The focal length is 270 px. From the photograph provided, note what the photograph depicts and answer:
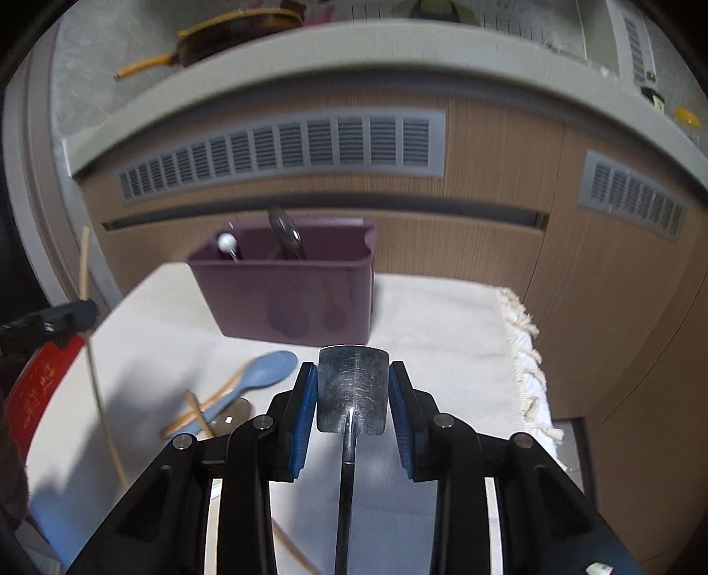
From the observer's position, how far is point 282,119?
272 mm

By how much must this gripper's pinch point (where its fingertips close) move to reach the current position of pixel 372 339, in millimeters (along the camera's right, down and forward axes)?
(20, 6, 158)

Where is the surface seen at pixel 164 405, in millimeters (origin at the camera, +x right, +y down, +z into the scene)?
(-196, 111, 219)

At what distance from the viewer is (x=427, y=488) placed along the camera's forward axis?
0.532 feet

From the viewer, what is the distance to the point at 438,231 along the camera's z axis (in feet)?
1.08

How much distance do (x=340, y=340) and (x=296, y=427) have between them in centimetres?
19.7

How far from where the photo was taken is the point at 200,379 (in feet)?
0.81

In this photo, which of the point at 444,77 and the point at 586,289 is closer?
the point at 444,77

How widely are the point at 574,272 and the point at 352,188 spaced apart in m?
0.35

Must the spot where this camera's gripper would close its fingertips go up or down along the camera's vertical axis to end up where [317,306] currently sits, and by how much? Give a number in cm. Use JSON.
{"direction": "up", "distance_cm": 3.0}

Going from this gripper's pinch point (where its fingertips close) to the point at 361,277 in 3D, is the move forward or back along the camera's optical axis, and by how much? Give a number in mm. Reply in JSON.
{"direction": "forward", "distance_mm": 92}

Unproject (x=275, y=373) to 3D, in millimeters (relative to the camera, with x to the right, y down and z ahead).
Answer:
(-72, 70, 245)

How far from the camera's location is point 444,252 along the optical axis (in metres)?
0.34

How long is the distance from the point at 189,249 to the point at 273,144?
0.26 m

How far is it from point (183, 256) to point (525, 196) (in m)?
0.56

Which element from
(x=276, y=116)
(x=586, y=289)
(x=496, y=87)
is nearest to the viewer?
(x=496, y=87)

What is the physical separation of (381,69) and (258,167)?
199 mm

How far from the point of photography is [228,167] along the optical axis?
32.1 centimetres

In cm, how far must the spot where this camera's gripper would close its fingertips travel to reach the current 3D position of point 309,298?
12.2

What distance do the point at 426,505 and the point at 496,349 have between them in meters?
0.17

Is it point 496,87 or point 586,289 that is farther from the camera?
point 586,289

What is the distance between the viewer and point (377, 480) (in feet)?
0.56

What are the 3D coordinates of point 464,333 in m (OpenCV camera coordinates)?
(0.125, 0.037, 0.283)

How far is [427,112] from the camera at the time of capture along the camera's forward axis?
0.24 meters

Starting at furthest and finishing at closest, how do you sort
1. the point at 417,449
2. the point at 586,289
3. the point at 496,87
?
the point at 586,289
the point at 496,87
the point at 417,449

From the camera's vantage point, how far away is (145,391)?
0.23 m

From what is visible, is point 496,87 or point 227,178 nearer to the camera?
point 496,87
